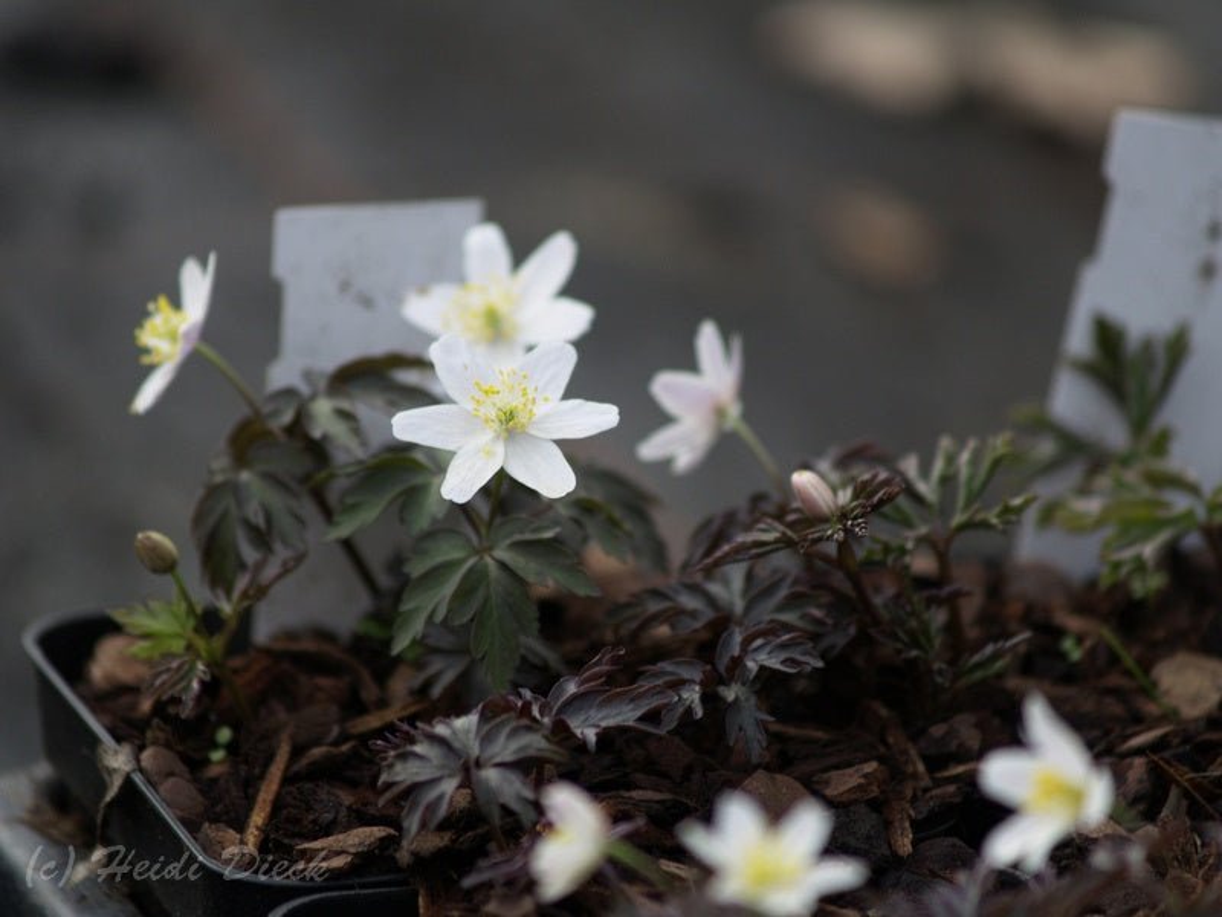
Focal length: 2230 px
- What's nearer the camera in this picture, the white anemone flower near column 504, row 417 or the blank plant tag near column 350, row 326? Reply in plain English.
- The white anemone flower sits closer.
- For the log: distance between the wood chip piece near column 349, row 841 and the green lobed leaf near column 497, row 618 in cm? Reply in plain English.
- Looks like 4.0 cm.
